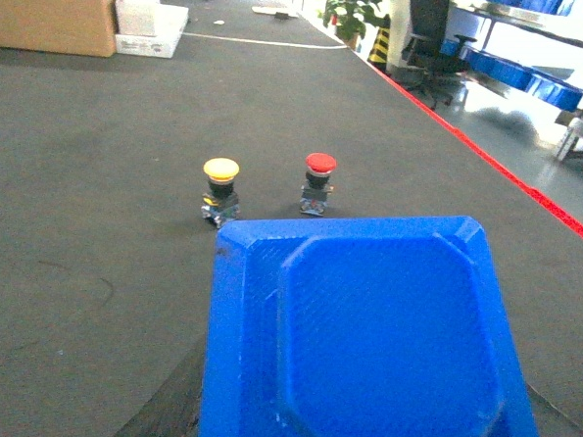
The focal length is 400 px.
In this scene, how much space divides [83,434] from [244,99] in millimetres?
755

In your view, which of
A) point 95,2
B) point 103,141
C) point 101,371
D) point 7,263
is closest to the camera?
point 101,371

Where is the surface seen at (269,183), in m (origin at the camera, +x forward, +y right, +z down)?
(0.603, -0.032, -0.052)

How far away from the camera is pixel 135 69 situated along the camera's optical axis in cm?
98.2

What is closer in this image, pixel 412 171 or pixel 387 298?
pixel 387 298

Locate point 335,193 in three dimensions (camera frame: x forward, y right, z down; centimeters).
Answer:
(60.2, 6.7, -3.8)

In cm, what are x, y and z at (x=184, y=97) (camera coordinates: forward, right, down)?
(87.1, -23.0, -26.2)

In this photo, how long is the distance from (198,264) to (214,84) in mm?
647

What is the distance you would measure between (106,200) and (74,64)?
60.6 centimetres

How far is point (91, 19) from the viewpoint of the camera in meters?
0.965

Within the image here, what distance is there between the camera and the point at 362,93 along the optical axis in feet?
3.466

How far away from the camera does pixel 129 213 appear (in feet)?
1.654

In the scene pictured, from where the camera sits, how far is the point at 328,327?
0.060 metres

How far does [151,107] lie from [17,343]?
56.9 cm

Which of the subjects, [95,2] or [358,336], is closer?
[358,336]

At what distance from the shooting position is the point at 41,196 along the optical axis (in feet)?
1.690

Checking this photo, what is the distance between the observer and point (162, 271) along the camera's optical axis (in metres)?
0.426

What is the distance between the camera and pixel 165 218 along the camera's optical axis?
501mm

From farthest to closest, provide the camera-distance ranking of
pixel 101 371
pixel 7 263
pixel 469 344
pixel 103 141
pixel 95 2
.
pixel 95 2 → pixel 103 141 → pixel 7 263 → pixel 101 371 → pixel 469 344

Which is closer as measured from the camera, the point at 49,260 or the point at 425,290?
the point at 425,290

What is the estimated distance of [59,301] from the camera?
380 millimetres

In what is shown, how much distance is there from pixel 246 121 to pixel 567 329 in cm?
63.2

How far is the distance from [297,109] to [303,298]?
0.877 meters
